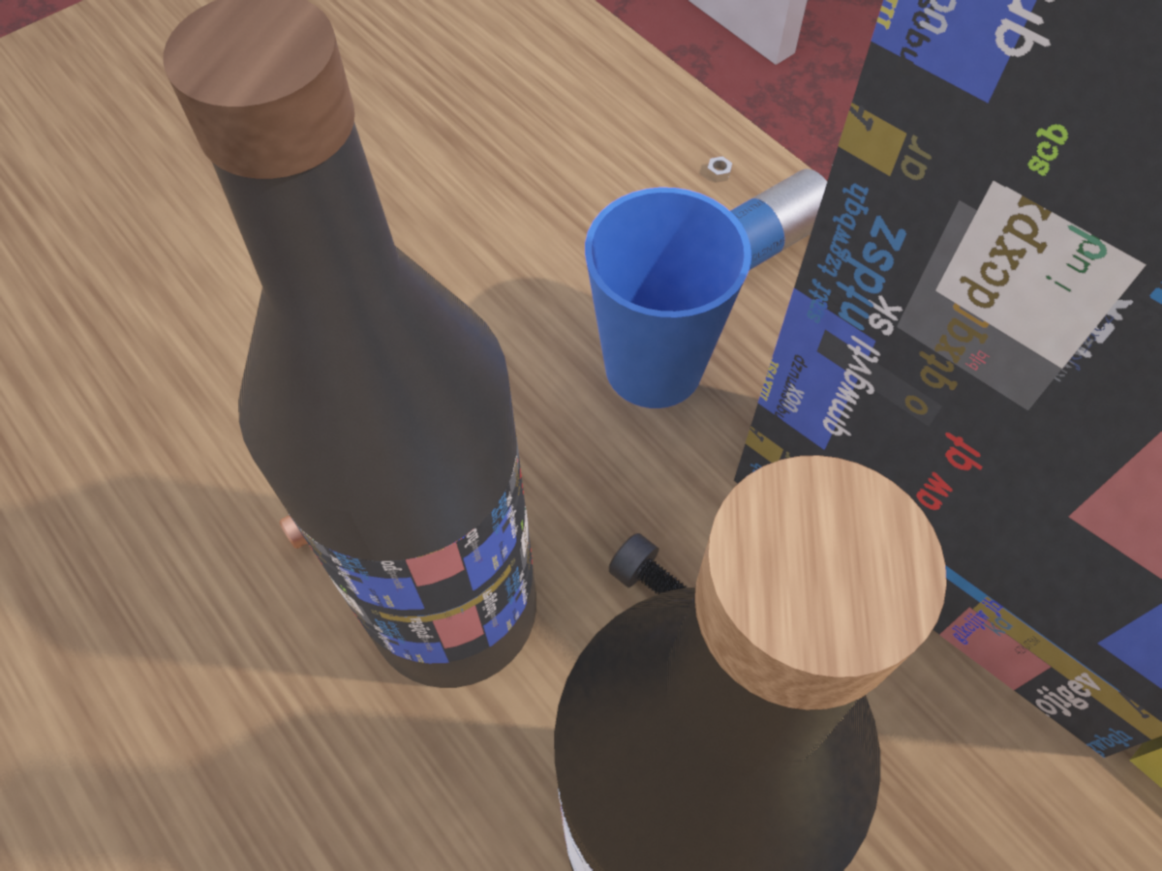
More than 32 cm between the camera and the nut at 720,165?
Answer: yes
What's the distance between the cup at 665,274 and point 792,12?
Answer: 139.3 cm
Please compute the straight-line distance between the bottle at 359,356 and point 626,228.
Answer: 24.1 cm
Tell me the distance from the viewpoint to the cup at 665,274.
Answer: 46.9 cm
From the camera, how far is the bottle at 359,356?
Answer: 22.3 cm
